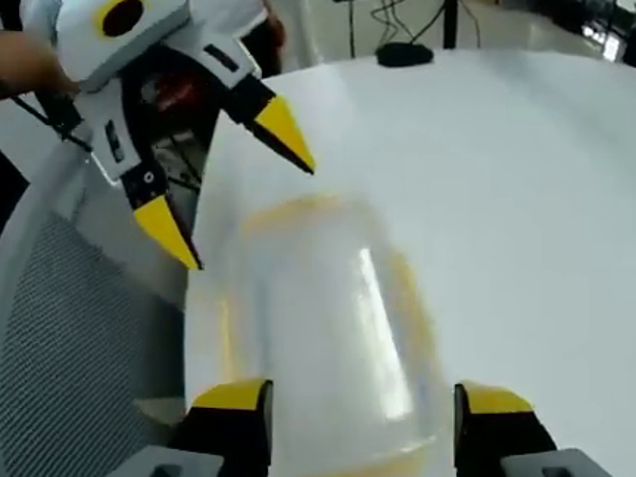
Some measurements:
Q: I'd like to know the distance between the container at <330, 346> and the spot at pixel <367, 305>. Measure in centimetres. Digits only.
A: 4.3
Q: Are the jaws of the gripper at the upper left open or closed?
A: The jaws of that gripper are open.
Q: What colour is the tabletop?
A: The tabletop is white.
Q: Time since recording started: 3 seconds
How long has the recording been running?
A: The recording has been running for 3 seconds.
Q: How far from the camera would you say the spot at pixel <367, 305> is? Measure in centimetres. Digits only.
A: 23.7
Q: What's the depth of the spot at pixel <445, 458> in this frame? Measure in centimetres. Digits only.
A: 15.8
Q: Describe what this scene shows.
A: A robot's wrist or hand-held gripper camera looks down at a white table with a clear plastic object on it. A second gripper reaches in from the upper left, and a grey mesh chair is at the left. Some cables are visible in the background.
Q: Depth estimate for the container at <330, 346>, please. Measure in centimetres. Digits only.
A: 22.4
